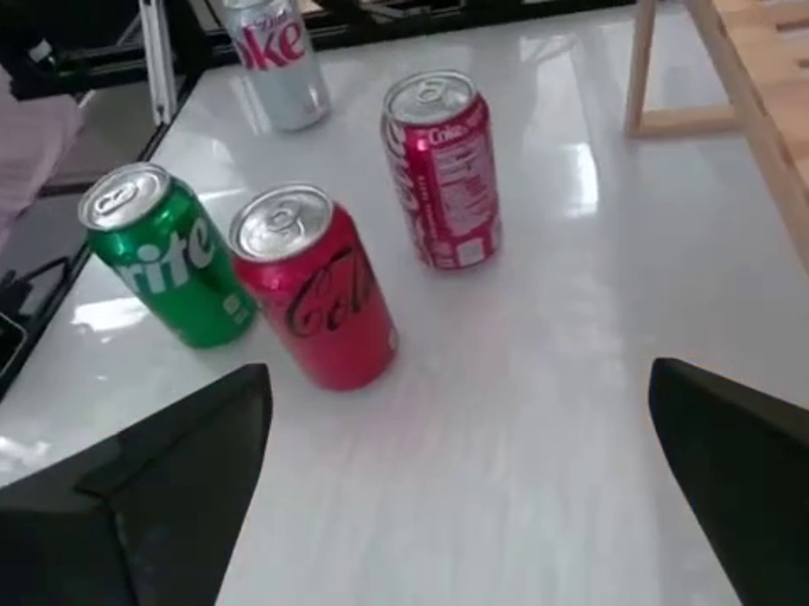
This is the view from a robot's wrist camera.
(1) Depth to the red Coca-Cola can at (302,268), please. Answer in m.
Solution: 0.258
(2) how big is the red Coca-Cola can at (302,268) lengthwise
Answer in m.
Solution: 0.129
(3) Jaw opening for the red Coca-Cola can at (302,268) in m?
Solution: 0.060
(4) Could you tell me whether the green can at (155,241) would fit into a gap 0.046 m wide? Write 1 for yes and 0 for no.
Solution: 0
(5) The green can at (155,241): how long in m?
Solution: 0.129
